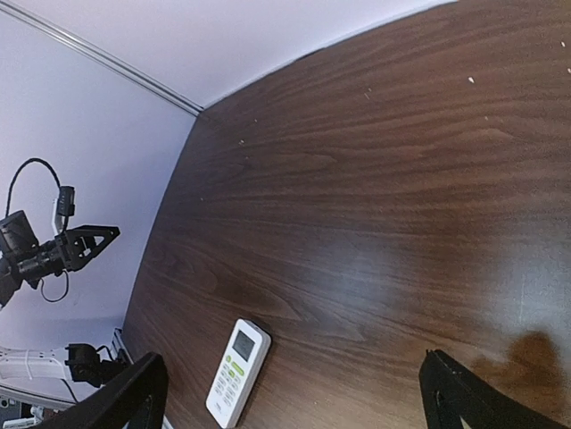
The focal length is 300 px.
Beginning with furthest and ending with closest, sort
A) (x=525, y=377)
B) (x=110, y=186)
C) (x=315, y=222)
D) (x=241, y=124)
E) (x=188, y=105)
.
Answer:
1. (x=188, y=105)
2. (x=110, y=186)
3. (x=241, y=124)
4. (x=315, y=222)
5. (x=525, y=377)

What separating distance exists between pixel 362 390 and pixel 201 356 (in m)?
0.273

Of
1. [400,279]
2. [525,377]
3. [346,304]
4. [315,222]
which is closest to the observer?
[525,377]

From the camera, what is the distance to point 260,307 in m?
0.356

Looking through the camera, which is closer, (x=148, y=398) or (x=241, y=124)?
(x=148, y=398)

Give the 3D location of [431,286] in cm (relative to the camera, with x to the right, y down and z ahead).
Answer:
(11.5, 6.0, 22.2)

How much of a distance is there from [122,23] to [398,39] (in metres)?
0.643

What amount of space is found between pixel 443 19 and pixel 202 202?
526 mm

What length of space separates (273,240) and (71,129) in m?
0.697

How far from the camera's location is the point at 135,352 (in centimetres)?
59.9

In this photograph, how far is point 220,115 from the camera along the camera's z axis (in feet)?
2.335

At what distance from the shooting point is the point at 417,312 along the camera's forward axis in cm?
22.2

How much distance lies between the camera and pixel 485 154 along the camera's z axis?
0.224 meters

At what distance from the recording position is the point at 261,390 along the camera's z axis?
30.2 cm

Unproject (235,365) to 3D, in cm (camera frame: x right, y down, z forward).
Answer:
(-6.5, 18.0, 32.4)

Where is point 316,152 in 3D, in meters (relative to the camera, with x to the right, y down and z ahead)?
(0.035, -0.079, 0.391)

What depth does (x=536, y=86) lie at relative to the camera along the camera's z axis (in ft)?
0.652

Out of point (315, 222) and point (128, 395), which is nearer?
point (128, 395)

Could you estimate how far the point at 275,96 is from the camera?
0.539 m

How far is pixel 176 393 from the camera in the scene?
42.1 cm

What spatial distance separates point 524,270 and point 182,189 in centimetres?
69.3

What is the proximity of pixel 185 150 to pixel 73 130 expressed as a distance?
33.7 centimetres

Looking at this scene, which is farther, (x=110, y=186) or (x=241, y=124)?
(x=110, y=186)
